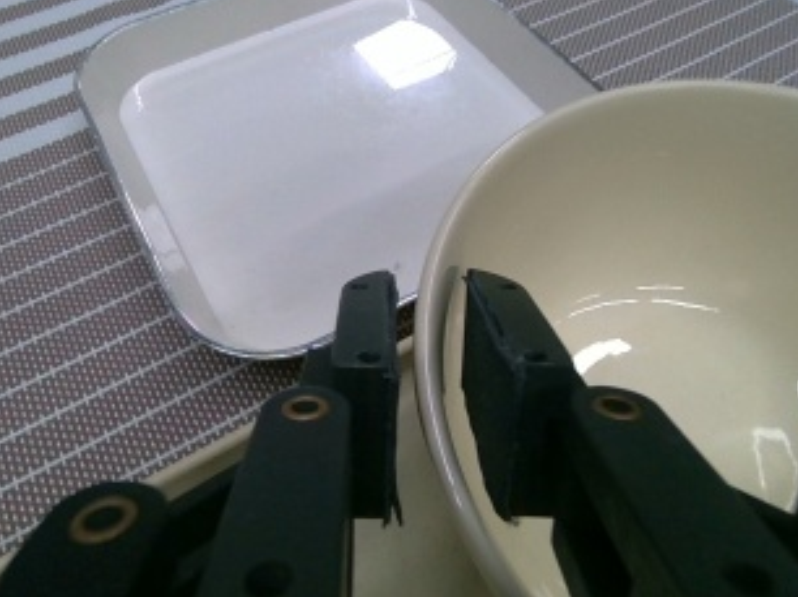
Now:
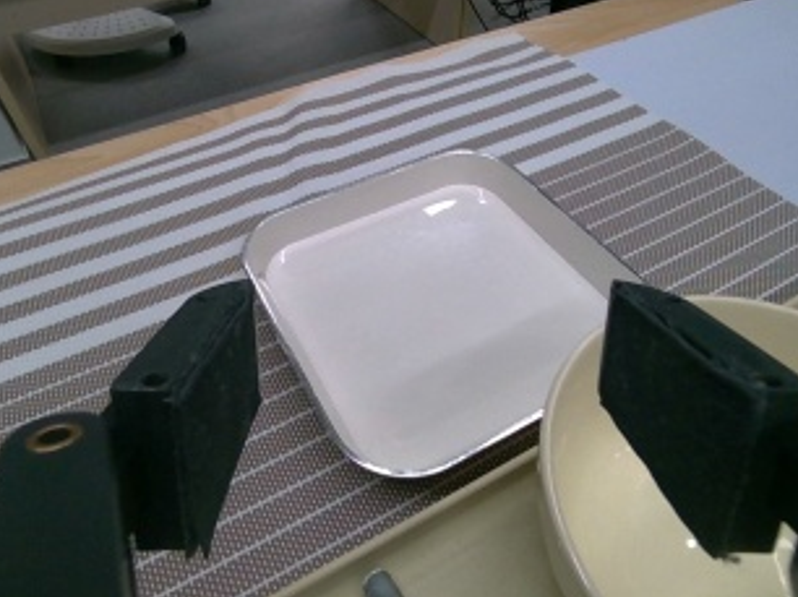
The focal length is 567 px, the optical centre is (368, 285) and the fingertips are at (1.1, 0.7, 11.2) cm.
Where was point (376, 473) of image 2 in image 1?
[229, 355]
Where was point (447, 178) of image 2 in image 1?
out of view
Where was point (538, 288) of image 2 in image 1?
[473, 120]
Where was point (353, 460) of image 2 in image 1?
[203, 343]
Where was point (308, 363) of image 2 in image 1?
[160, 224]
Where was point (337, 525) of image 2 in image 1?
[190, 416]
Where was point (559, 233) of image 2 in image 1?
[511, 50]
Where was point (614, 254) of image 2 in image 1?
[582, 73]
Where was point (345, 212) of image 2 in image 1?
[226, 30]
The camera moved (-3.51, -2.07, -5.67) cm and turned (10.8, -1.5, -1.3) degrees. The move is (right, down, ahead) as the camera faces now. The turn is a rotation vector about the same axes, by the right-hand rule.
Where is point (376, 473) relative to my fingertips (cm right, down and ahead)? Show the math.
In image 1: (229, 355)
Lens distortion: small
Corrected for the turn = (229, 355) rotated by (-10.8, 1.5, 1.3) degrees = (236, 463)
Disparity in x = 236 - 376 = -140 px
Pixels from centre = 236 - 368 = -132 px
Depth = (focal length * move right - pixels from centre * move ahead) / disparity = (567 * (-3.51) - (-132) * (-5.67)) / (-140) = (-1990.17 - 748.44) / (-140) = -2738.61 / (-140) = 19.6 cm
Right of the camera = (x - centre x) * depth / focal length = (376 - 368) * 19.6 / 567 = 0.3 cm
Down from the camera = (y - centre y) * depth / focal length = (473 - 285) * 19.6 / 567 = 6.5 cm
From the fingertips = (right, down, depth) - fingertips = (0.3, 6.5, 19.6) - (1.1, 0.7, 11.2) = (-0.8, 5.8, 8.4) cm
Between the fingers? no
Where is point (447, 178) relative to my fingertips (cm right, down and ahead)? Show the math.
In image 1: out of view, so can't triangulate
Depth by eye ~ 30.9 cm
Right of the camera = (x - centre x) * depth / focal length = (447 - 368) * 30.9 / 567 = 4.3 cm
Down from the camera = (y - centre y) * depth / focal length = (178 - 285) * 30.9 / 567 = -5.8 cm
From the fingertips = (right, down, depth) - fingertips = (4.3, -5.8, 30.9) - (1.1, 0.7, 11.2) = (3.2, -6.5, 19.7) cm
Between the fingers? no
